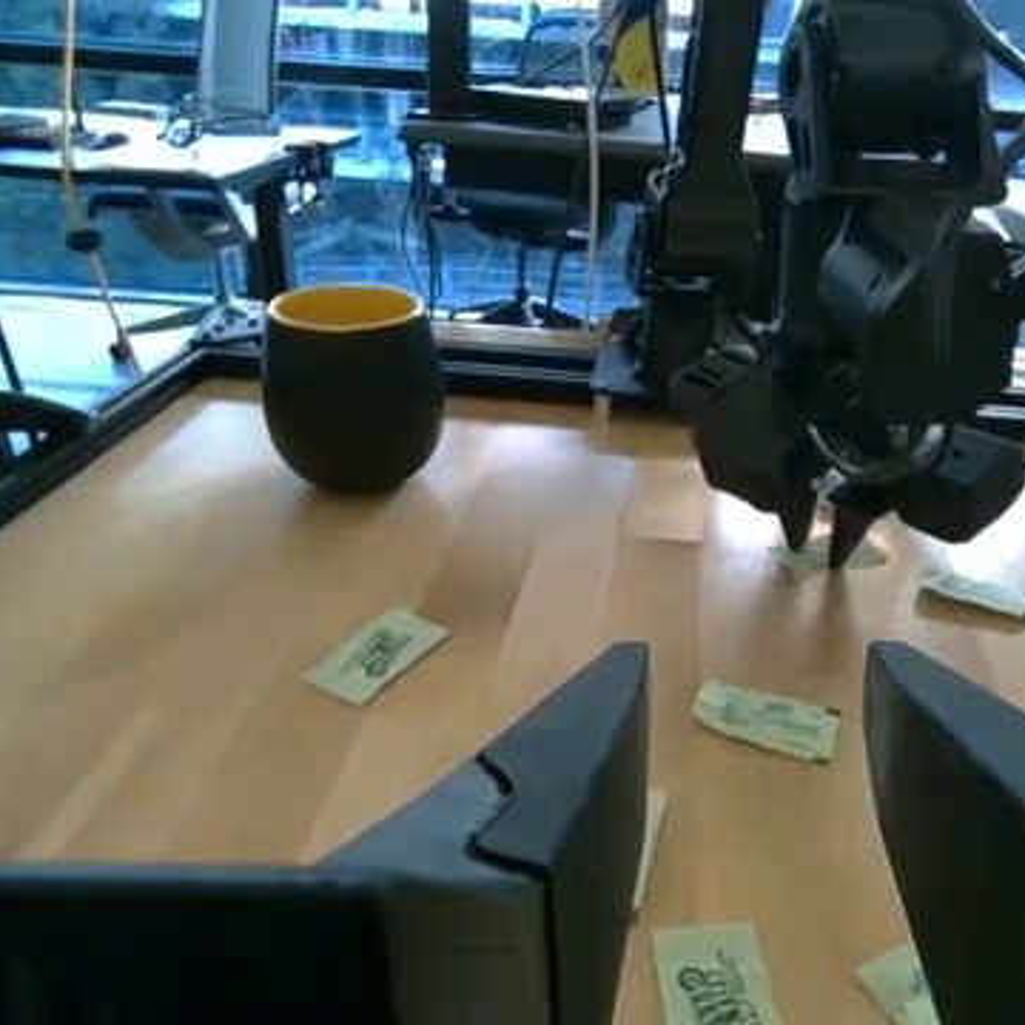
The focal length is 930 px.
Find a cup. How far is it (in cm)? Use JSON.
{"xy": [354, 382], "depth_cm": 50.9}
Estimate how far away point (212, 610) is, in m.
0.446
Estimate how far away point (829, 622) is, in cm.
47.1
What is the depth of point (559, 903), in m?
0.060
